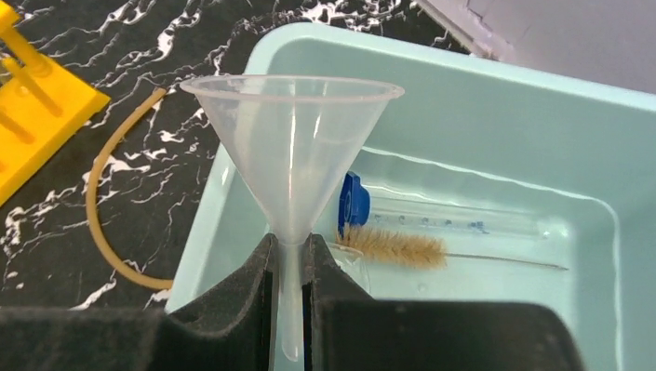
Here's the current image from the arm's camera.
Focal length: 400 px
closest to cam between the spot at pixel (306,11) and the spot at pixel (643,21)? Answer in a sentence.
=> Pretty sure it's the spot at pixel (643,21).
What's the straight distance from the spot at pixel (142,363) over to the spot at pixel (141,182)? Tell me briefly.
=> Close to 34.1 cm.
Now determine: the spot at pixel (142,363) or the spot at pixel (495,254), which is farther from the camera? Answer in a sentence.
=> The more distant is the spot at pixel (495,254).
Is the spot at pixel (420,133) nearer to the camera than the spot at pixel (141,182), or the other way round? Tell me briefly.
=> Going with the spot at pixel (420,133).
